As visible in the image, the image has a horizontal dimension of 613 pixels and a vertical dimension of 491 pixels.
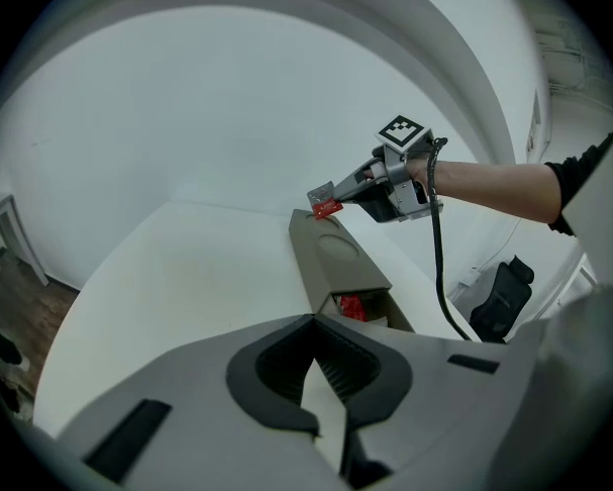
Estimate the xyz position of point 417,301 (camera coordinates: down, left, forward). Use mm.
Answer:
(141, -273, 314)

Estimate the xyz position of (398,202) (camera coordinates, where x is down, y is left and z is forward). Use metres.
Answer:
(-0.062, -0.133, 0.196)

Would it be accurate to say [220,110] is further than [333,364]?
Yes

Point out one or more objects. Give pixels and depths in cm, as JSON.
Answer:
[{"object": "packet", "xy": [325, 202], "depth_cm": 27.7}, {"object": "box", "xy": [332, 254], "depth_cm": 25.1}]

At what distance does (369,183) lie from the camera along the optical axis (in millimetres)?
220

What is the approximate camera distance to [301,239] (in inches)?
11.56

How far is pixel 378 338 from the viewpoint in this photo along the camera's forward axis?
0.219 feet

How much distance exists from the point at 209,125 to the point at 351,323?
477mm

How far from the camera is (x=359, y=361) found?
63mm

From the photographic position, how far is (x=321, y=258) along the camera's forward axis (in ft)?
0.756

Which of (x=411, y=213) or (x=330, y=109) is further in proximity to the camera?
(x=330, y=109)

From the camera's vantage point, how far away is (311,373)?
0.155 metres

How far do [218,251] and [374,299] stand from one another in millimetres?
297

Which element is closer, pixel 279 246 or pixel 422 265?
pixel 279 246

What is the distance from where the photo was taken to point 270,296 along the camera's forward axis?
22.9 centimetres

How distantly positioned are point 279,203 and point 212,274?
29.1 cm

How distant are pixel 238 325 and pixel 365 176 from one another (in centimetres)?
28.6

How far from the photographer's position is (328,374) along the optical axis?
8.7cm
